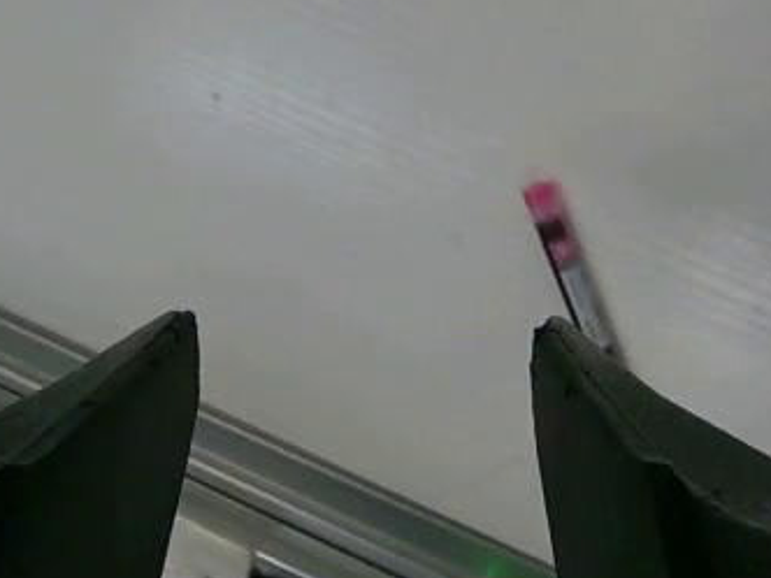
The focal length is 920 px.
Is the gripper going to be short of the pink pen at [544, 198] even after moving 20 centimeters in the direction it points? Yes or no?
no

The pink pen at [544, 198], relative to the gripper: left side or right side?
right

